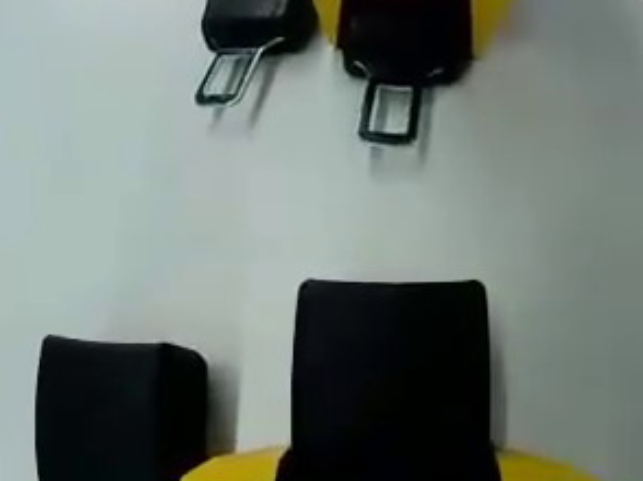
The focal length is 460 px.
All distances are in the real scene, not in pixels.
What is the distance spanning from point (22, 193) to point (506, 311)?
21.6cm

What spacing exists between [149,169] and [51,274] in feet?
0.200

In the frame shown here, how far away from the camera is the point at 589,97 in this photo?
0.172 meters

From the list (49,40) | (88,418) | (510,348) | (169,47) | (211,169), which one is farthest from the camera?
(49,40)

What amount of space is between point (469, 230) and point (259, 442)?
0.099m

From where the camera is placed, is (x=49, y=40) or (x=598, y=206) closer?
(x=598, y=206)

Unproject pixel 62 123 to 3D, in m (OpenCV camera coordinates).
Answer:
(-0.134, -0.058, 0.206)

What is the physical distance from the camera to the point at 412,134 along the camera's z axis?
6.68 inches

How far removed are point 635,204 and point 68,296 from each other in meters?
0.223

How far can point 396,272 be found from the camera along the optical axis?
0.151 metres

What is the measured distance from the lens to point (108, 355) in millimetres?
118

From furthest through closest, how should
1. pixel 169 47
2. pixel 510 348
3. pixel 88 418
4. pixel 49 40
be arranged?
pixel 49 40 > pixel 169 47 > pixel 510 348 > pixel 88 418

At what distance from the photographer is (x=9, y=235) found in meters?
0.182

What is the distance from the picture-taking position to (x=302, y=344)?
0.114 meters

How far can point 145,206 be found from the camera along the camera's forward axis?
0.578 feet

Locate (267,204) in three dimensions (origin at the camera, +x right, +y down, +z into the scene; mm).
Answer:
(-20, -13, 169)

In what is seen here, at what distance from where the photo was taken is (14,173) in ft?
0.648

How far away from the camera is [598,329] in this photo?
0.435 feet

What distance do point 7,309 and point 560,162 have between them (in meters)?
0.236

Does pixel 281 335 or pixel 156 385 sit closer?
pixel 156 385

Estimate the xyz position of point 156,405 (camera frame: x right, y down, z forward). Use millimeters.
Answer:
(-45, 44, 113)

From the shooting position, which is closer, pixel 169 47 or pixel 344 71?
pixel 344 71

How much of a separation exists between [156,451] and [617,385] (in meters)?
0.140
